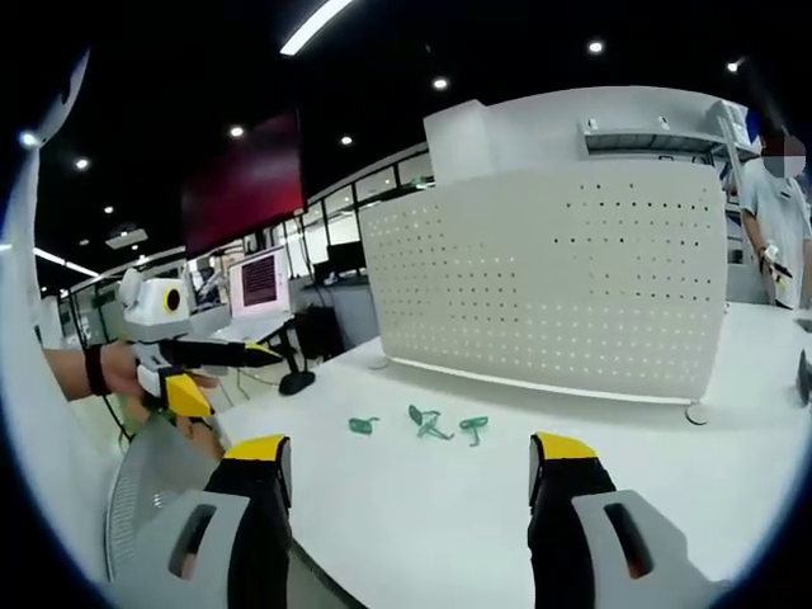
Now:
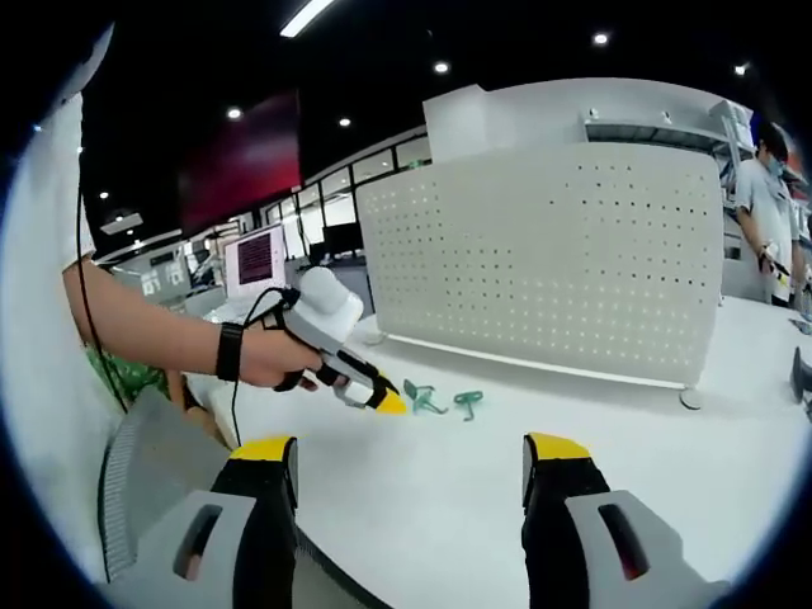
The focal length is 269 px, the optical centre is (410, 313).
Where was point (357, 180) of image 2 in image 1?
[360, 198]
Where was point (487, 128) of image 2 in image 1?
[488, 143]
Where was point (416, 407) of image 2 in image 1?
[422, 433]
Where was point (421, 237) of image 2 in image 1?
[425, 261]
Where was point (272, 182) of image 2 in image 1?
[275, 202]
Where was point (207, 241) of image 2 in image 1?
[212, 259]
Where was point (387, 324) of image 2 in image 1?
[391, 347]
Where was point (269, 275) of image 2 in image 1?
[273, 298]
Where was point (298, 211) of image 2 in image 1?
[302, 229]
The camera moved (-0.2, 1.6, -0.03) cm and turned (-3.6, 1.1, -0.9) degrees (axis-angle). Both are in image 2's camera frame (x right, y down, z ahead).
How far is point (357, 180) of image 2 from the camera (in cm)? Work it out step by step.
Match in image 1: (360, 198)
Lens distortion: too large to triangulate
Depth by eye ≈ 435.9 cm
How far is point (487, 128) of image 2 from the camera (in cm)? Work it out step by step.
Match in image 1: (488, 143)
Lens distortion: too large to triangulate
Depth by eye ≈ 214.9 cm
